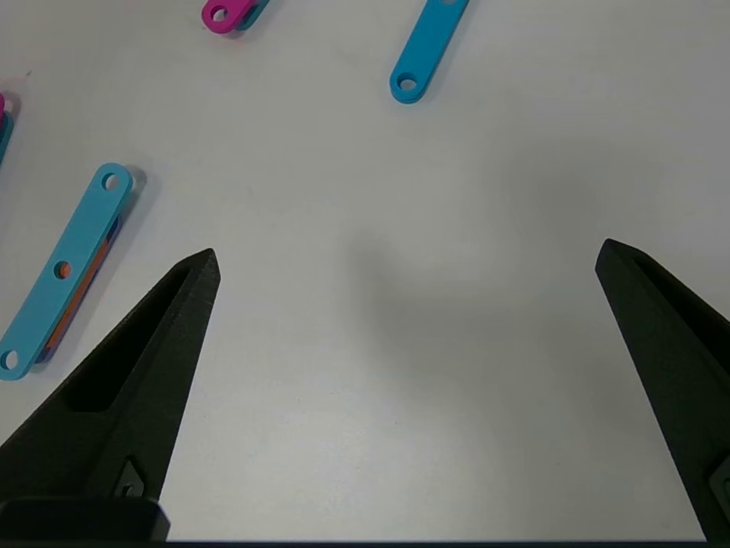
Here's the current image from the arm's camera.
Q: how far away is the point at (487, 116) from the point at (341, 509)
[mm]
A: 197 mm.
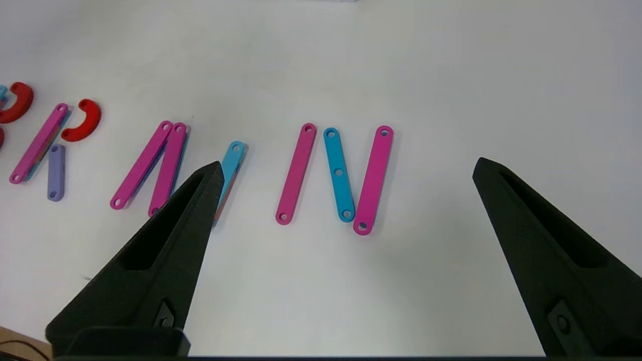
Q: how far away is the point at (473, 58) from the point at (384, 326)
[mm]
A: 328 mm.
